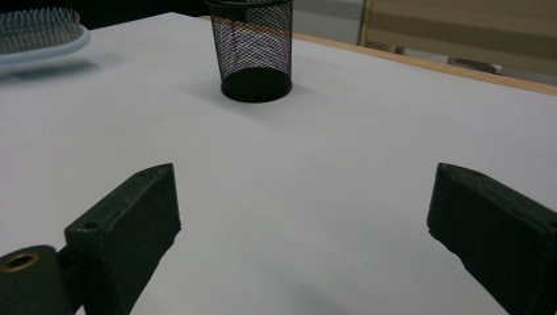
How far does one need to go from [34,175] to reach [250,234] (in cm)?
17.9

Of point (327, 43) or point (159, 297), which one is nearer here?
point (159, 297)

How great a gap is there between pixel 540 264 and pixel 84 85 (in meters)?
0.420

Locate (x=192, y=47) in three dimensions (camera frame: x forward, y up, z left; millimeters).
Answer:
(452, 173, 135)

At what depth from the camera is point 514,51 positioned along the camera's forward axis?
111.1 cm

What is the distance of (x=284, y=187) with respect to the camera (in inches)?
8.11

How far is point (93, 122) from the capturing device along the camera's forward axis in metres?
0.277

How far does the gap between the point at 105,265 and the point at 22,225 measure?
0.176m

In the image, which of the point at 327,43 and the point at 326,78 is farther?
the point at 327,43

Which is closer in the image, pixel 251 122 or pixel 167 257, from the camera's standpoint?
pixel 167 257

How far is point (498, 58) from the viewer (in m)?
1.155

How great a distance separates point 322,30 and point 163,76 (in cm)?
133.2

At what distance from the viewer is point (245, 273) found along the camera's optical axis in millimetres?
154

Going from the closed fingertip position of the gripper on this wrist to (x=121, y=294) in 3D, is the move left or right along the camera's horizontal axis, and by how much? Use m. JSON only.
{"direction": "left", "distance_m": 0.044}

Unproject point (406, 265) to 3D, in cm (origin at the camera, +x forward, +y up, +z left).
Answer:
(15.6, -6.0, -7.1)

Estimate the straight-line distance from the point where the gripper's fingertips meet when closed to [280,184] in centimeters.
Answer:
9.7

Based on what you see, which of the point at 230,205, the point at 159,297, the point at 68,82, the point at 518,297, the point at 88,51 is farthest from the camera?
the point at 88,51

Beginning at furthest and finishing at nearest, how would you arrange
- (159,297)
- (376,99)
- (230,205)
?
(376,99) > (230,205) > (159,297)

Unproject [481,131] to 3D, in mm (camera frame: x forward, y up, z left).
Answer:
(258, 23, -185)

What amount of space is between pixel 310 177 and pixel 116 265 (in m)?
0.162

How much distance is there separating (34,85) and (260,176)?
32.7cm

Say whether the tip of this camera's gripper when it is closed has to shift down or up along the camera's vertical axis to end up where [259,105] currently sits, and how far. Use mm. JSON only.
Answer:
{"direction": "up", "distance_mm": 61}

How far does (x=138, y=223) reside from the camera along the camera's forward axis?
0.233 feet

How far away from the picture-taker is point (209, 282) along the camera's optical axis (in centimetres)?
15.0

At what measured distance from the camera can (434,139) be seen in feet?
0.818

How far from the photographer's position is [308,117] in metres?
0.281

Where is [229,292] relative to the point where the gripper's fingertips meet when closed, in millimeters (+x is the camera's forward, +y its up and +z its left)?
(34, -63, 34)
